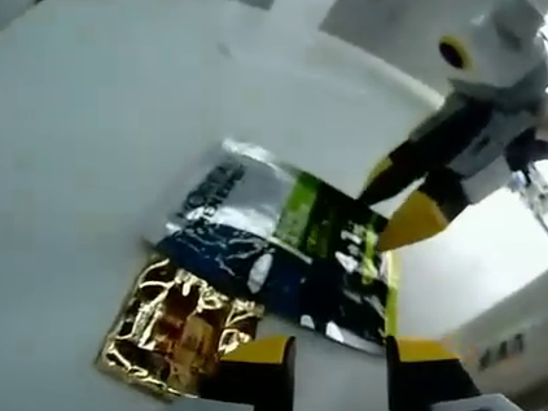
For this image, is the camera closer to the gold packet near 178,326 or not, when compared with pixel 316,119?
yes
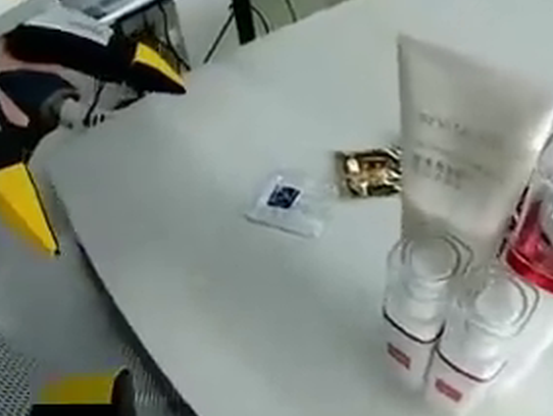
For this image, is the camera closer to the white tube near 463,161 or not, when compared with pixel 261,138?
yes
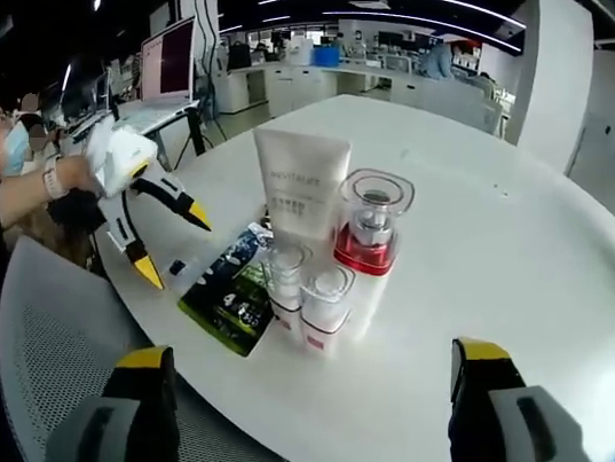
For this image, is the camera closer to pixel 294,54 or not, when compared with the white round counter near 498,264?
no
